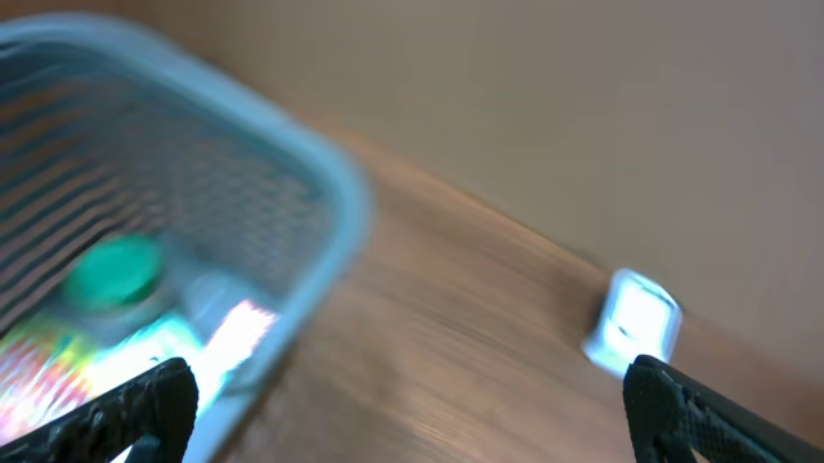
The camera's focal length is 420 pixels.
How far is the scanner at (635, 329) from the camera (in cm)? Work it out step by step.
True size ≈ 14.9 cm
Endpoints: (616, 377), (655, 283)
Size in pixels = √((655 − 616)² + (377 − 283)²) = 102 px
Depth = focal length × true size / size in pixels = 420 × 14.9 / 102 = 61.4 cm
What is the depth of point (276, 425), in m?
0.462
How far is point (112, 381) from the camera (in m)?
0.407
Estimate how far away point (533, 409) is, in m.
0.548
